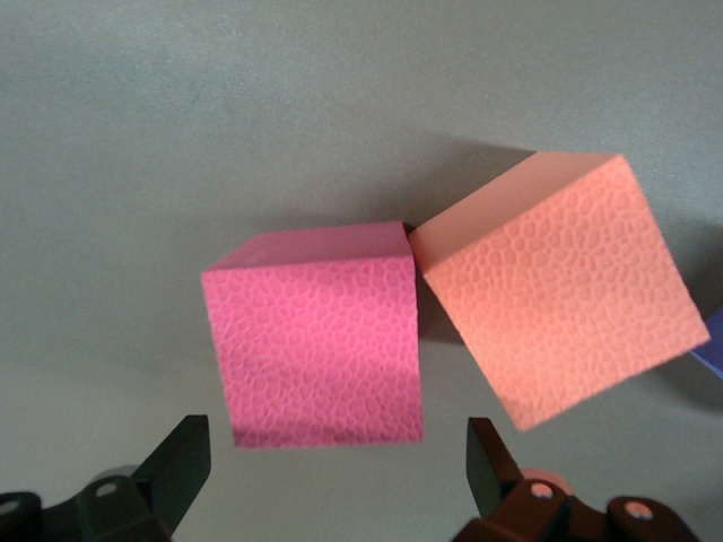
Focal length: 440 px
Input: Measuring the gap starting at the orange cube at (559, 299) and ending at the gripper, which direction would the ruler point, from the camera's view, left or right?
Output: left
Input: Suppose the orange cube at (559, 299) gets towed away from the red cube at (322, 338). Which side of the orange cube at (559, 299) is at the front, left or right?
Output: right
